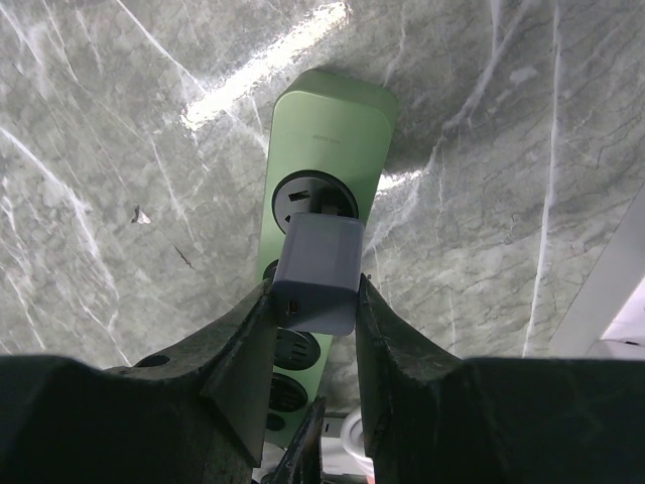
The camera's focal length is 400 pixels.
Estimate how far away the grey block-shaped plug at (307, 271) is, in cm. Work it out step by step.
Actual size: about 2.7 cm
Opposite edges: (277, 268), (358, 278)
Apparent size = sqrt((358 - 277)^2 + (278 - 268)^2) = 82 px
Depth = focal length * actual size / apparent size = 400 * 2.7 / 82 = 13.2 cm
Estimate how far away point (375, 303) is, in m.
0.116
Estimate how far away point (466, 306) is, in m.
0.216
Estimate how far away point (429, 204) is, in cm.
18.7
